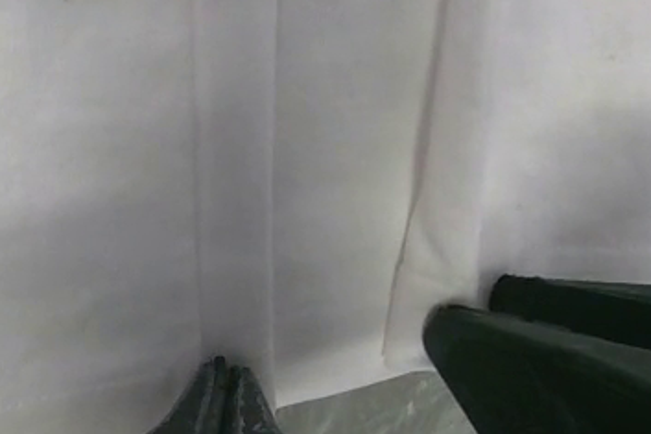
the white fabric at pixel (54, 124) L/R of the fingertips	left
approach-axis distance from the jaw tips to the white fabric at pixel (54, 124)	11 mm
